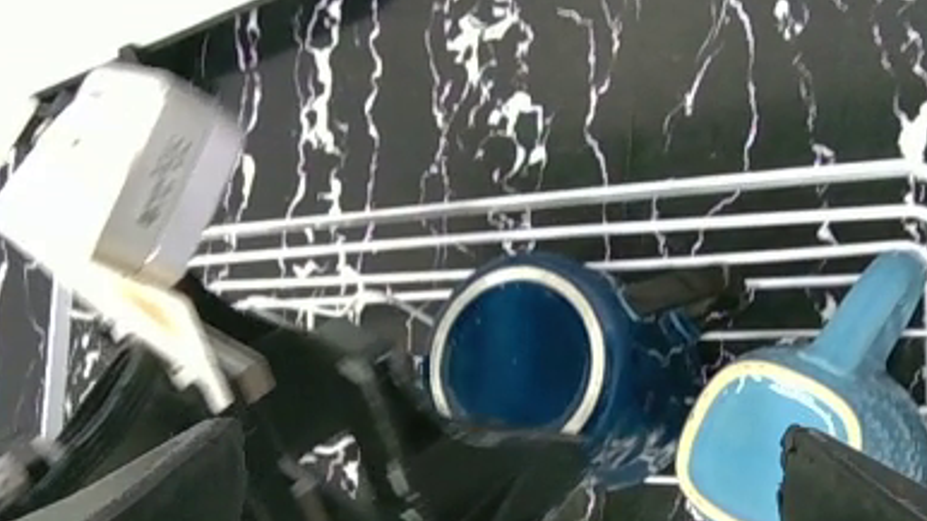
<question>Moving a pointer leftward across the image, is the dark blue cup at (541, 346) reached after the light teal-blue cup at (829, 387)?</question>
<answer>yes</answer>
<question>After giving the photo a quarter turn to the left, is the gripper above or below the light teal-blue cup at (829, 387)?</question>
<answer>below</answer>
